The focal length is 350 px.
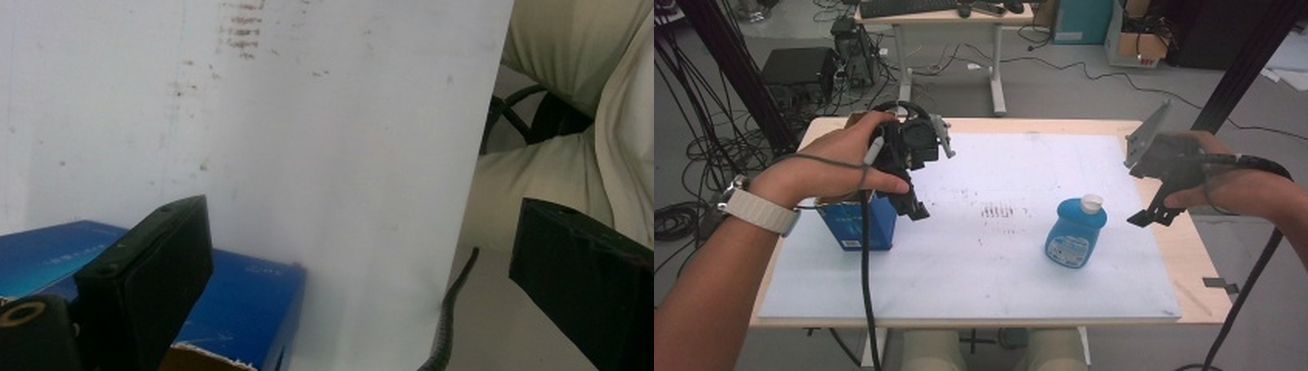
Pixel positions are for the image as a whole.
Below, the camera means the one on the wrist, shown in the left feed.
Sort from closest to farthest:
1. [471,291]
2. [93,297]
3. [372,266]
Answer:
[93,297] → [372,266] → [471,291]

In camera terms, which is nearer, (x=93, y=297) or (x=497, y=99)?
(x=93, y=297)

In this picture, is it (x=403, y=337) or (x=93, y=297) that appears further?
(x=403, y=337)

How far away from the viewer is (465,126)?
1.038 ft

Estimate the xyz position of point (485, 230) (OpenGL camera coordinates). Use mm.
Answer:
(209, -59, -452)

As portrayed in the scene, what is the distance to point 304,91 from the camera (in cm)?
32.9

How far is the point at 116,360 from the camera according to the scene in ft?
0.210

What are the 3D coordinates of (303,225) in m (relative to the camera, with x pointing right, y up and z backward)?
(-0.023, -0.039, -0.340)

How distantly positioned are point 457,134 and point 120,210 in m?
0.349

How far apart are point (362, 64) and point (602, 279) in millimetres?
286

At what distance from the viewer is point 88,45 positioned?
0.349 metres

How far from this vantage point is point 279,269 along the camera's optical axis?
1.083ft

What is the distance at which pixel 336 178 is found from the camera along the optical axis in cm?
33.2

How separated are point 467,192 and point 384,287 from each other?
0.120m

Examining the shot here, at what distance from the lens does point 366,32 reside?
12.52 inches

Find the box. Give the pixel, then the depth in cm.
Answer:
(244, 307), 25.1 cm

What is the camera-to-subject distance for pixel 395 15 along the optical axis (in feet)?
1.031

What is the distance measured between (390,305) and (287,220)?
13.1 centimetres
